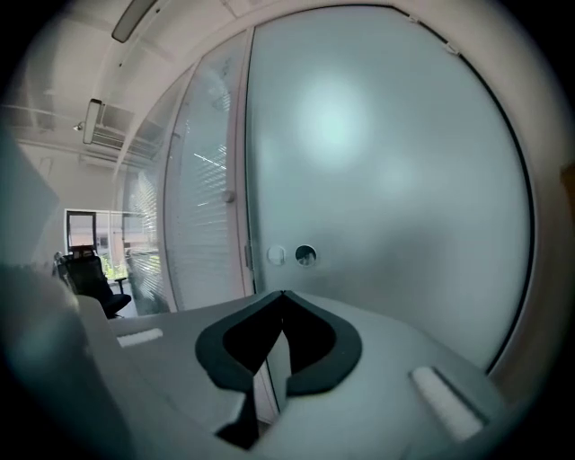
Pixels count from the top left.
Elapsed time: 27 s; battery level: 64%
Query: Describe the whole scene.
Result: A wide, round-edged view shows a large frosted glass panel with a round hole in it, and more glass panels to its left. Further back on the left are a black office chair and a bright window, with lights on the ceiling above. Dark gripper parts are visible at the bottom of the view.
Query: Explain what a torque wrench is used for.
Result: A torque wrench is used to tighten a bolt or nut to a specific torque.
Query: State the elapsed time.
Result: 27 s
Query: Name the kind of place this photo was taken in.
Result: An office interior
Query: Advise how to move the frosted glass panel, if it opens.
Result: Slowly and gently, without striking the glass
Query: Camera distance of the fittings at [305, 255] (cm)?
Result: 24.9 cm
Query: The point at [390, 275] — depth (cm)?
Result: 19.5 cm
